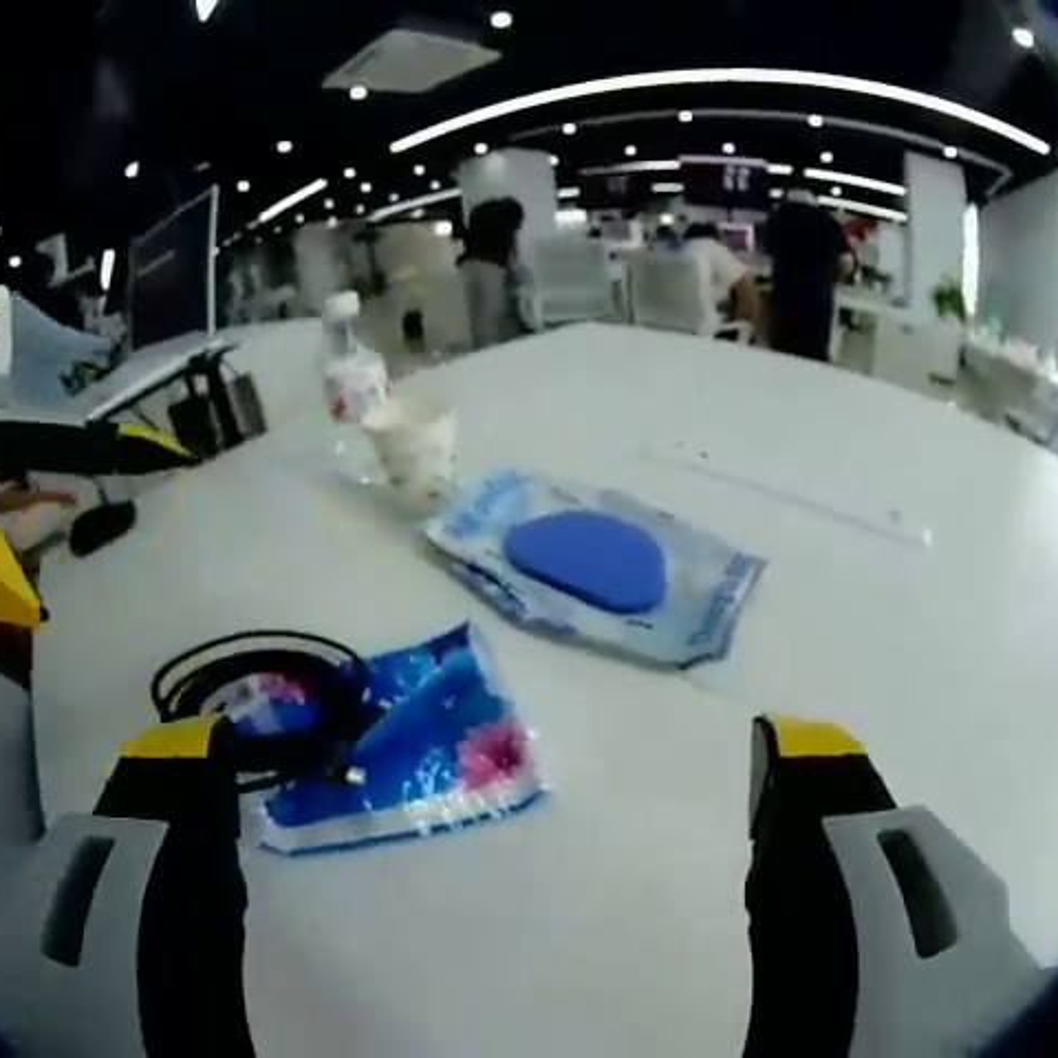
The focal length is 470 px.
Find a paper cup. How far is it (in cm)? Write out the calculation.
Location: (408, 428)
Edges: (381, 466), (456, 433)
Size in pixels = sqrt((456 - 381)**2 + (466 - 433)**2) = 82 px
Real size ~ 6.1 cm
Depth = focal length * real size / size in pixels = 470 * 6.1 / 82 = 35.0 cm
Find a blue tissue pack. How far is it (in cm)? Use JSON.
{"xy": [536, 567], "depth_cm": 28.4}
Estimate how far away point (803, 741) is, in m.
0.07
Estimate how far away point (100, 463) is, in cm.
18.4
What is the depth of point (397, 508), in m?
0.38
